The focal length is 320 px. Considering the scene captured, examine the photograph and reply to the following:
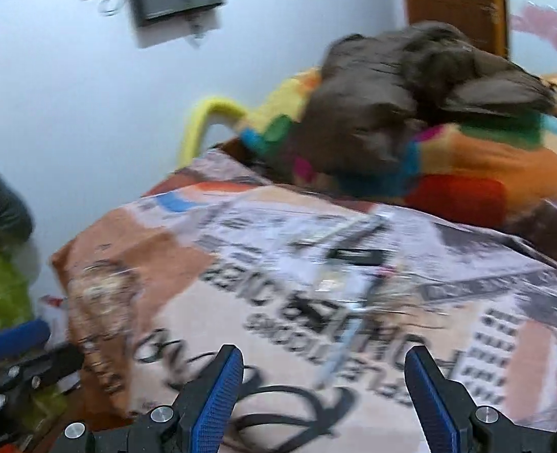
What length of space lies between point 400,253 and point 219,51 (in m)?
1.376

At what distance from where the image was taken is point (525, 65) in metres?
1.273

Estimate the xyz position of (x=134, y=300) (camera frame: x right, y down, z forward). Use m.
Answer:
(-0.205, 0.096, 0.403)

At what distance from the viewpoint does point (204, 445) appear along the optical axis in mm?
67

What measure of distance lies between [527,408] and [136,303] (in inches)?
18.32

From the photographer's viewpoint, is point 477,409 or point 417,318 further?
point 417,318

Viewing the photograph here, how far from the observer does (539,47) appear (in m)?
1.137

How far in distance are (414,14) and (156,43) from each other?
2197 mm

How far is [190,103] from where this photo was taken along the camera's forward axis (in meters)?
1.319

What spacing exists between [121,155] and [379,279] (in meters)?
1.187

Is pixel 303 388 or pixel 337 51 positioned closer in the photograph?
pixel 303 388

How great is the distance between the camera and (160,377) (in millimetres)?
321

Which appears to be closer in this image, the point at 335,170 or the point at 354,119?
the point at 354,119

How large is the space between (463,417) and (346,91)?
17.76 inches

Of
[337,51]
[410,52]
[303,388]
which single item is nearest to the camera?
[303,388]

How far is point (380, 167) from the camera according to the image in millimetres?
434

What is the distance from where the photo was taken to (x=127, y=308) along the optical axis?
0.407 m

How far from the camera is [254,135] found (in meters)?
0.817

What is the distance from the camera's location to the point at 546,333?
208 millimetres

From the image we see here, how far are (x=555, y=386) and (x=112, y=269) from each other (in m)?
0.580

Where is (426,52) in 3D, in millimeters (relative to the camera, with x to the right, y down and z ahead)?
(248, -325, 461)

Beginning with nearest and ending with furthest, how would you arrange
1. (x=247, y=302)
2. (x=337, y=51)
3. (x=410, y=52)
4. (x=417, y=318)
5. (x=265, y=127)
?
(x=417, y=318) < (x=247, y=302) < (x=410, y=52) < (x=337, y=51) < (x=265, y=127)

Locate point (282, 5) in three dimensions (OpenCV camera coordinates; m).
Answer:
(-0.024, -1.251, 1.454)
